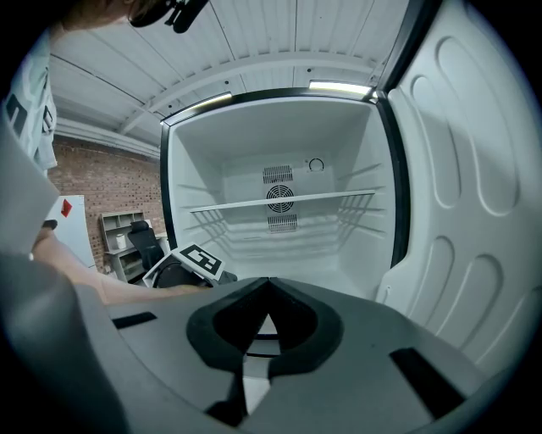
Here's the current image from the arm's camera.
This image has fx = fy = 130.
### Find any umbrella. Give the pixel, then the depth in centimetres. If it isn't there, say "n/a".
n/a

### Which one is more in the foreground, the fan vent at (280,191) or the surface at (356,172)? If it isn't there, say "n/a".
The surface at (356,172)

### Please tell me the depth of the surface at (252,257) as seen from the camera. [centimetres]
39.3 cm

